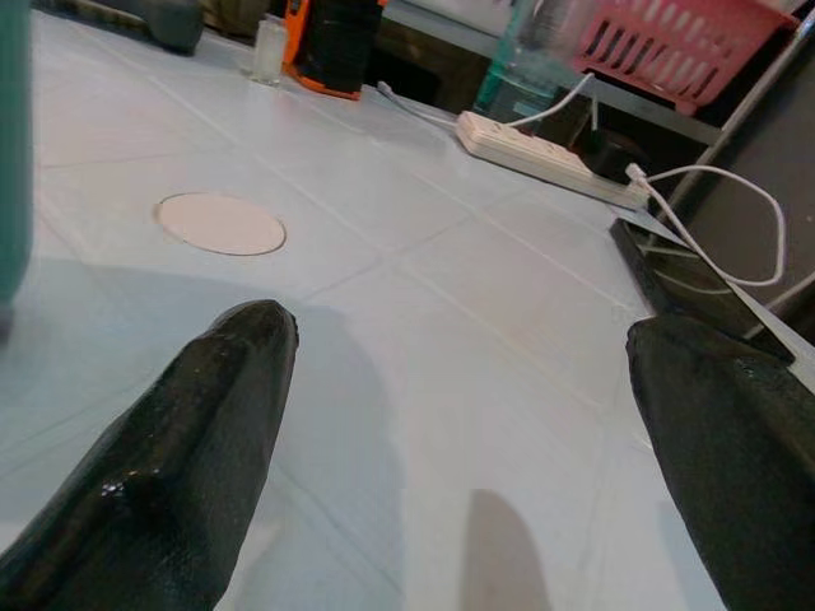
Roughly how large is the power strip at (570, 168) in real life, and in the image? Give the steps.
Real span ≈ 19.9 cm
Edges: (455, 128), (647, 196)
Apparent span = sqrt((647 - 455)^2 + (196 - 128)^2) = 204 px
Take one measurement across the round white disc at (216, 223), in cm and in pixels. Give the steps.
Real span ≈ 5.0 cm
Edges: (155, 212), (285, 236)
Apparent span = sqrt((285 - 155)^2 + (236 - 212)^2) = 132 px
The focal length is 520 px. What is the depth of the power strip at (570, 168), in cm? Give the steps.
Distance from the camera = focal length * real span / apparent span = 520 * 19.9 / 204 = 50.7 cm
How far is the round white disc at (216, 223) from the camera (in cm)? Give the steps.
Distance from the camera = focal length * real span / apparent span = 520 * 5.0 / 132 = 19.7 cm
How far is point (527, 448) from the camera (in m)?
0.159
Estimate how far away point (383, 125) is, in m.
0.430
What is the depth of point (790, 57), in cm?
61.7
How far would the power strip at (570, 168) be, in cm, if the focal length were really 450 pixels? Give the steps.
Distance from the camera = focal length * real span / apparent span = 450 * 19.9 / 204 = 43.9 cm
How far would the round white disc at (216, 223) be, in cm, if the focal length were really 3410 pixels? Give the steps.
Distance from the camera = focal length * real span / apparent span = 3410 * 5.0 / 132 = 129.2 cm
